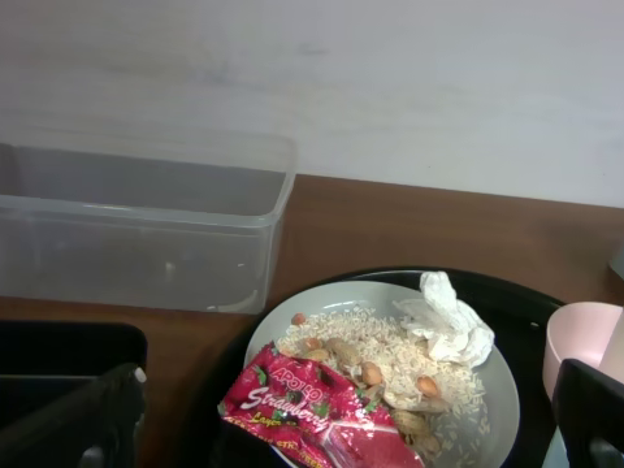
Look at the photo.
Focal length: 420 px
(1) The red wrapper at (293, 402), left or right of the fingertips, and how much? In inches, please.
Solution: 1.3 left
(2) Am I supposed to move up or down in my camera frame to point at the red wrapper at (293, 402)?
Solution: down
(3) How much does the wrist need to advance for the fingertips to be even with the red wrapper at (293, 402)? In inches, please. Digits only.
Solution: 4.1
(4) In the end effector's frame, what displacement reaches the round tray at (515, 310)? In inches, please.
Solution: 5.9 right, 6.4 down, 9.9 forward
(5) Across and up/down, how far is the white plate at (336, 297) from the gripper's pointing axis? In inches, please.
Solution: 0.6 left, 5.2 down
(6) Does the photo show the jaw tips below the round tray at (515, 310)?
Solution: yes
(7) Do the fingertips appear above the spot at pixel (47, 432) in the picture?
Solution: yes
